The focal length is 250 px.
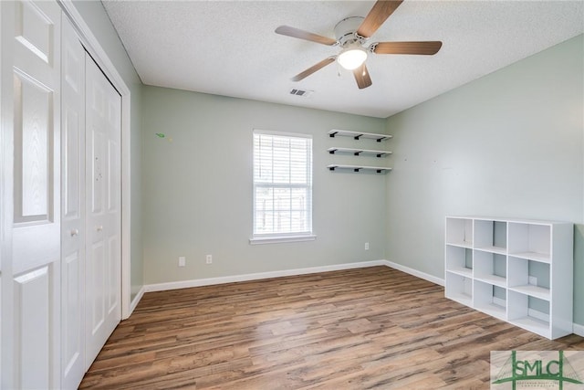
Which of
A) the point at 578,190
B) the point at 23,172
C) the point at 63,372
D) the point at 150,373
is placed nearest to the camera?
the point at 23,172

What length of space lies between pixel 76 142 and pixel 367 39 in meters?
2.22

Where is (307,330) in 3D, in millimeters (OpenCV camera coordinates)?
(145, 1229, 2271)

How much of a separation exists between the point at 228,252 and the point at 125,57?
251 centimetres

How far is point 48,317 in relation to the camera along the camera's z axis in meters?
1.18

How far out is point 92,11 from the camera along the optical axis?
1649 mm

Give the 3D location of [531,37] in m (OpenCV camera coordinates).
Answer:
(2.12, -1.39, 2.21)

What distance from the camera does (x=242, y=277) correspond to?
357 cm

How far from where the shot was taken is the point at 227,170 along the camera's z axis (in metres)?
3.52

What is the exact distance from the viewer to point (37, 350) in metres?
1.10

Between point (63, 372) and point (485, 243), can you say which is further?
point (485, 243)

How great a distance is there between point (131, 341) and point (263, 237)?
1928 millimetres

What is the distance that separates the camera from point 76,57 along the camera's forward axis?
1512 mm

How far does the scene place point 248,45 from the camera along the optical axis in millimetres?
2322

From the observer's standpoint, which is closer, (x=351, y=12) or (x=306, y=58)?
(x=351, y=12)

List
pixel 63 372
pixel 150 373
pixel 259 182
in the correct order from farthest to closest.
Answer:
pixel 259 182, pixel 150 373, pixel 63 372

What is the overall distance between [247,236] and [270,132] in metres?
1.56

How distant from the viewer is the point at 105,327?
2.01m

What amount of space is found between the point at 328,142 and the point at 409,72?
1.55m

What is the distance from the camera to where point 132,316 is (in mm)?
2508

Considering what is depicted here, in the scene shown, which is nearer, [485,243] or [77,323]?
[77,323]

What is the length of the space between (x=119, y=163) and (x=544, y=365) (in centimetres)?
381

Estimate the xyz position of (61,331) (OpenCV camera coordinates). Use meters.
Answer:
(-1.20, 0.71, 1.30)
